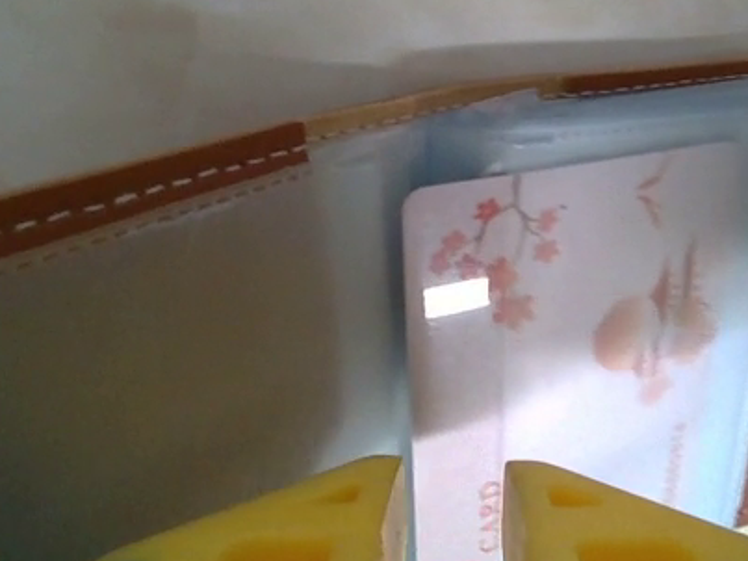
[request] Sliding the pale pink credit card seen at x=570, y=318 straight sideways out of the frame, which way is the shorter trip, left or right?
(A) left (B) right
[reply] (B)
[request] Rotate the picture 90 degrees clockwise: which edge, top or bottom, is the card holder seen at x=121, y=352 now closer to?
(A) bottom (B) top
[reply] (B)
[request] If the card holder seen at x=121, y=352 were pushed to the left in the image, would it end up nearer the photo's centre?
(A) yes (B) no
[reply] (B)
